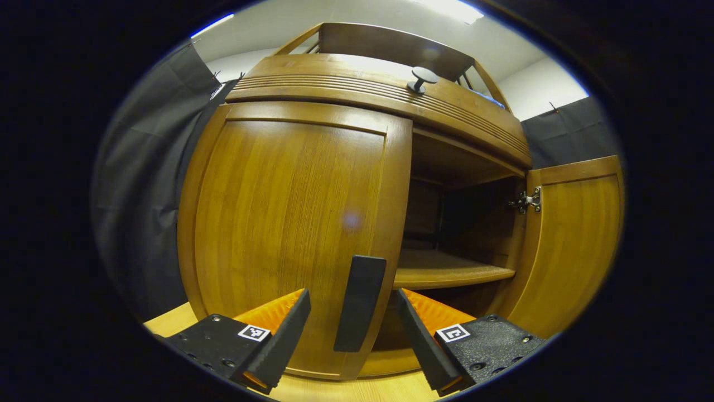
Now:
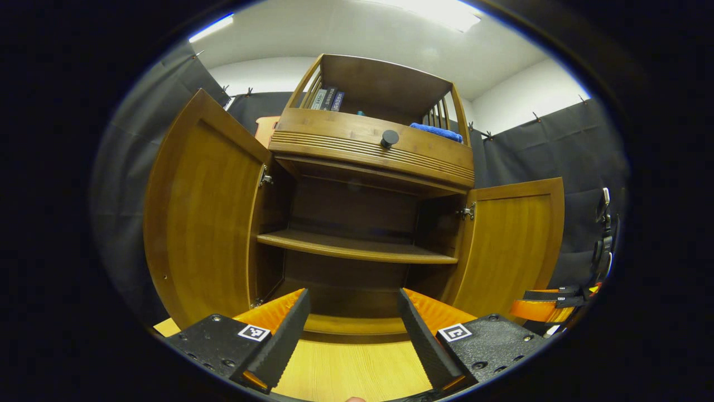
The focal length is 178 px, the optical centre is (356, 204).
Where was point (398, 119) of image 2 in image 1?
hidden
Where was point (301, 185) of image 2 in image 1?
hidden
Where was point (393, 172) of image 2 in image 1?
[429, 129]
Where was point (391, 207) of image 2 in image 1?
[409, 199]
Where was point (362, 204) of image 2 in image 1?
hidden
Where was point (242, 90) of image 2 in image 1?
[234, 75]
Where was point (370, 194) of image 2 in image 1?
hidden
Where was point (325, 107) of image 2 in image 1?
hidden
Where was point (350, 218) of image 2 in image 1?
hidden
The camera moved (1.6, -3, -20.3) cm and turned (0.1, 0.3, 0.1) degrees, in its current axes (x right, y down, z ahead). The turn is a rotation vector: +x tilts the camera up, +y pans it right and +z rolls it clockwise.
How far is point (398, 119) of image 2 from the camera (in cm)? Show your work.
Match in image 1: hidden, so can't triangulate
Depth ≈ 85.0 cm
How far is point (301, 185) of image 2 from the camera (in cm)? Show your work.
Match in image 1: hidden, so can't triangulate
Depth ≈ 71.6 cm
